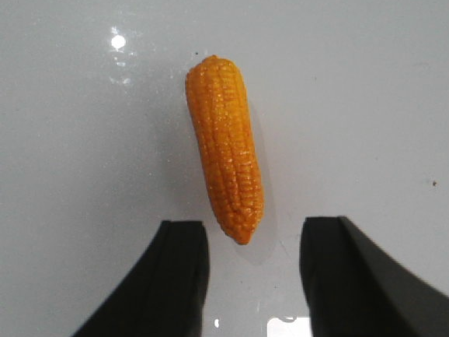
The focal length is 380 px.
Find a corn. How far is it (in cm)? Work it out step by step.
Location: (216, 93)
Endpoints: (208, 58), (249, 240)
Span in pixels = √((249 − 208)² + (240 − 58)²) = 187 px
Physical span ≈ 13.3 cm
Distance from the camera = focal length × physical span / span in pixels = 380 × 13.3 / 187 = 27.0 cm
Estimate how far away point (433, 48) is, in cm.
32.9
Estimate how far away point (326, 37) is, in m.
0.33
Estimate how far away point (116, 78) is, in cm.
31.3
